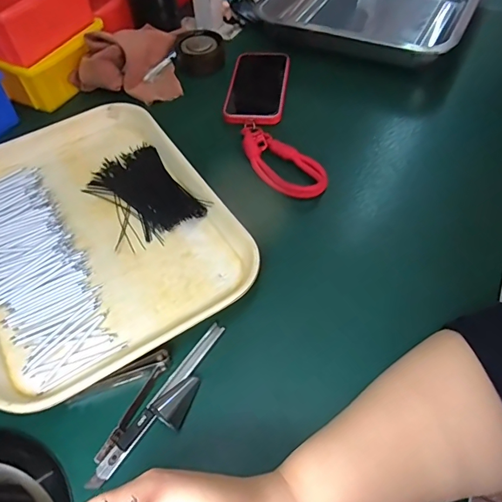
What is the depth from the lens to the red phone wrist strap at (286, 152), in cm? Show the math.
Edge pixels: (241, 133), (327, 184)
Physical size across the view ~ 10.4 cm
Size in pixels = sqrt((327 - 241)**2 + (184 - 133)**2) = 100 px
Focal length ~ 430 px
Distance = focal length * physical size / size in pixels = 430 * 10.4 / 100 = 44.7 cm
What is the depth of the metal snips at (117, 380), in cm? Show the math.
Edge pixels: (68, 405), (165, 349)
Physical size across the view ~ 8.0 cm
Size in pixels = sqrt((165 - 68)**2 + (405 - 349)**2) = 112 px
Distance = focal length * physical size / size in pixels = 430 * 8.0 / 112 = 30.7 cm
